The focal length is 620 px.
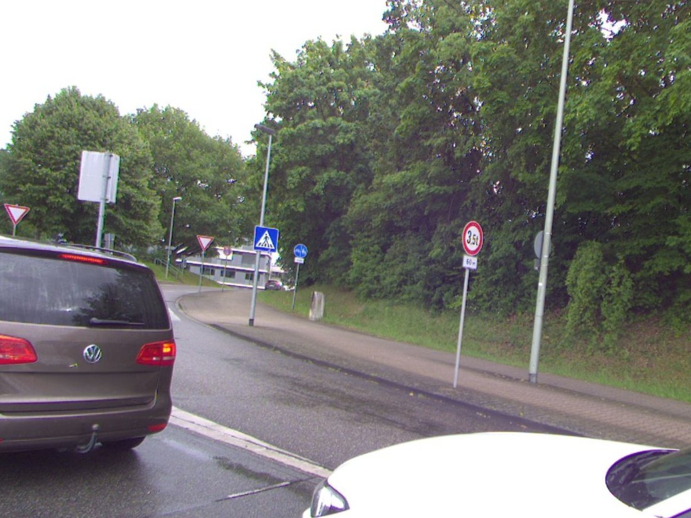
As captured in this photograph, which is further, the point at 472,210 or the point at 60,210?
the point at 60,210

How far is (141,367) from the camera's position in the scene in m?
4.78

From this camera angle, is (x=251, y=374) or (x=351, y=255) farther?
(x=351, y=255)

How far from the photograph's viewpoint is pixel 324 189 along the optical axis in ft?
117

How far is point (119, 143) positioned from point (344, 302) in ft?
115

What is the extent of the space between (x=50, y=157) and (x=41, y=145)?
136 centimetres

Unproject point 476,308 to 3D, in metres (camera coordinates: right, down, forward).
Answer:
(4.51, 1.62, 20.86)

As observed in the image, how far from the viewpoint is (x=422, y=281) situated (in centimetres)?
2304

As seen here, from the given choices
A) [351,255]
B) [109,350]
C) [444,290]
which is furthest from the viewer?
[351,255]

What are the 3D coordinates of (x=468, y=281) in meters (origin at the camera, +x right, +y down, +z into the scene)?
(4.53, 0.80, 22.36)

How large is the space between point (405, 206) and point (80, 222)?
131 feet

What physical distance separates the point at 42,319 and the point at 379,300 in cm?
2358

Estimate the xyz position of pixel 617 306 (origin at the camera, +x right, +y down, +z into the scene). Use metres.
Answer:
(7.42, 1.23, 16.05)

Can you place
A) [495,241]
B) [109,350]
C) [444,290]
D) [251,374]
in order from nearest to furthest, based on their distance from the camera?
[109,350]
[251,374]
[495,241]
[444,290]

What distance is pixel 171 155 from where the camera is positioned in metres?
75.0

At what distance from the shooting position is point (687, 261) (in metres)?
15.0

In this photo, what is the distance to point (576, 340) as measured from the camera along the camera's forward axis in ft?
56.8

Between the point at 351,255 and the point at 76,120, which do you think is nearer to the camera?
the point at 351,255

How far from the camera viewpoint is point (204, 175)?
74224mm

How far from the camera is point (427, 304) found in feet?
76.6

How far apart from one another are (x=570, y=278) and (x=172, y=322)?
17.8m

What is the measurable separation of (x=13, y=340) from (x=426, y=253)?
20.4 m

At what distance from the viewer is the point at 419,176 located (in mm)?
21960
